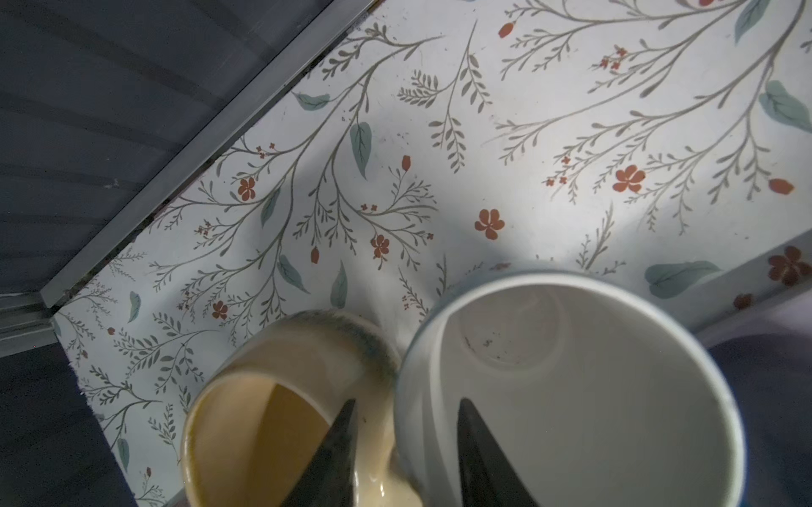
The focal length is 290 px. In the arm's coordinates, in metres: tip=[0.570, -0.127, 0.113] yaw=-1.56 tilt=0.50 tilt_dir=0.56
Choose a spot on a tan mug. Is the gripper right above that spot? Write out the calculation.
Tan mug: at (319, 358)
Where the gripper would land: (442, 332)
Error right in the picture ≈ -0.041 m
Error up in the picture ≈ 0.008 m, ignoring height (the point only appears below the landing spot because of the viewpoint)
Picture right, in the arm's axes = (cos(yaw), sin(yaw)) = (cos(-1.56), sin(-1.56)) = (0.011, -1.000)
Picture up, in the arm's axes = (-sin(yaw), cos(yaw)) = (1.000, 0.011)
Move = error right × picture right + error up × picture up = -0.041 × (0.011, -1.000) + 0.008 × (1.000, 0.011) = (0.008, 0.041) m
Goal = tip + move = (0.570, -0.127) + (0.008, 0.041) = (0.578, -0.086) m
Length of the move = √(0.008² + 0.041²) = 0.042 m
Lined up (within 0.02 m)? 0.042 ≥ 0.02, so no
